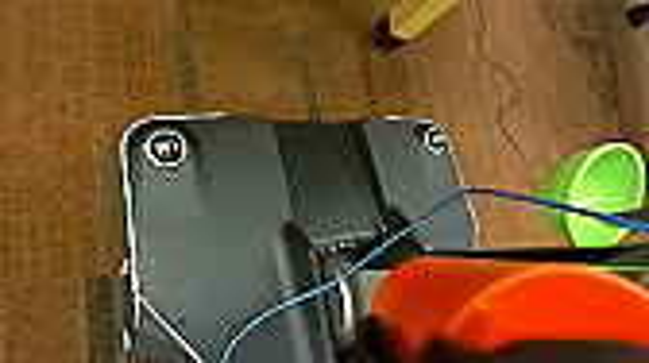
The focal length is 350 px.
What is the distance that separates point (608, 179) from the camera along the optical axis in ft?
1.231

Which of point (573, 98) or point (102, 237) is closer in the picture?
point (102, 237)

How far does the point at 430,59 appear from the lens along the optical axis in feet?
4.258

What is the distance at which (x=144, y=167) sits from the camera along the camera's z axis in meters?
0.478

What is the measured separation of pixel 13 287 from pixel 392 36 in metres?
1.158

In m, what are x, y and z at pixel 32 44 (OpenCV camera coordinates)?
(-0.569, -0.269, 0.683)

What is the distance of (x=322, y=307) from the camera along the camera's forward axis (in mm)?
472

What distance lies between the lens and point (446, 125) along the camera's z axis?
4.150 ft

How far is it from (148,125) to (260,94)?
1.461ft

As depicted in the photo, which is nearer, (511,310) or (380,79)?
(511,310)

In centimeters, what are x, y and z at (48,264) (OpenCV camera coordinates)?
(-49.4, 14.9, 62.6)

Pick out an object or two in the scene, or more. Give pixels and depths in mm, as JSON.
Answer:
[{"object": "green bowl", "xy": [592, 187], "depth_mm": 383}, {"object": "orange bowl", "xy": [504, 303], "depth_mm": 146}]

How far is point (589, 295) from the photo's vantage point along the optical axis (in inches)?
5.22

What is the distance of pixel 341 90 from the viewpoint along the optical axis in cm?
104.9

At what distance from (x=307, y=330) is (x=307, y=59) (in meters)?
0.768

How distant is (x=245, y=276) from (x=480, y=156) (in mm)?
1125

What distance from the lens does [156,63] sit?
0.790 metres
